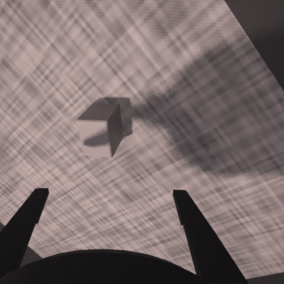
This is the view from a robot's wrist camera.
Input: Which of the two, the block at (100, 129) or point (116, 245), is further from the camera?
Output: point (116, 245)
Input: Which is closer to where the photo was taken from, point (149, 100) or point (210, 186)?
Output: point (149, 100)
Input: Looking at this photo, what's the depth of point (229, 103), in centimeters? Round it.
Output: 16 centimetres
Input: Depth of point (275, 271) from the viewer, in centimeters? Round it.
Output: 24 centimetres
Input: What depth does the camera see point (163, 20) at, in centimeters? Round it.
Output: 15 centimetres
